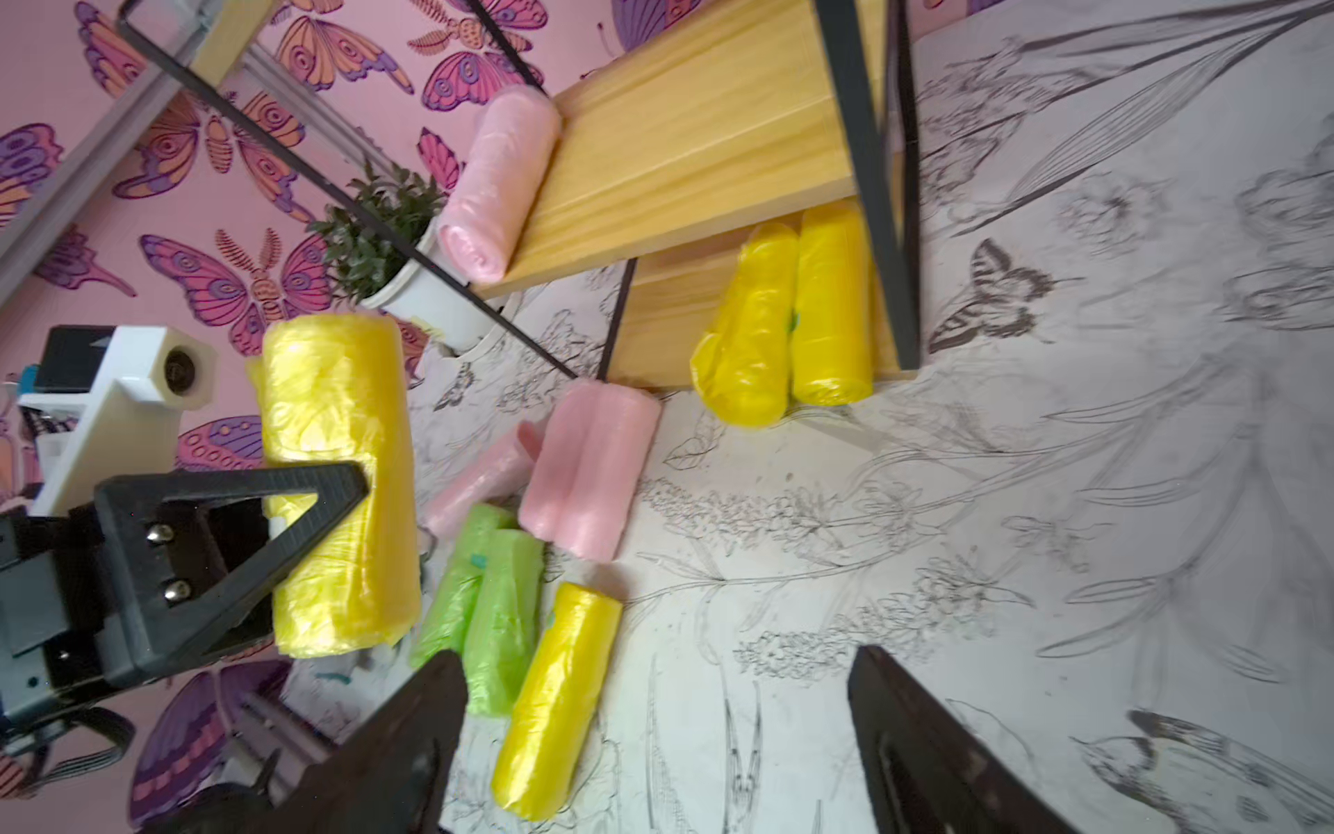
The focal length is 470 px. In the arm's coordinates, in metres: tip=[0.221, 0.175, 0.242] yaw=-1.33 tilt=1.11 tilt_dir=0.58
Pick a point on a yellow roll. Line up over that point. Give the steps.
Yellow roll: at (557, 693)
Spot straight below the gripper: (893, 703)
Gap right in the picture: about -0.208 m
Gap up in the picture: about 0.005 m
Picture right, in the arm's axes = (cos(yaw), sin(yaw)) = (cos(-1.33), sin(-1.33)) = (0.238, -0.971)
Picture up, in the arm's axes = (-sin(yaw), cos(yaw)) = (0.971, 0.238)
Move = gap right * picture right + gap up * picture up = -0.208 * (0.238, -0.971) + 0.005 * (0.971, 0.238) = (-0.045, 0.203) m
New position = tip + move = (0.221, 0.175) + (-0.045, 0.203) = (0.176, 0.378) m
Distance to move = sqrt((-0.045)^2 + 0.203^2) = 0.208 m
Lined up before the move (within 0.02 m)? 0.208 >= 0.02, so no
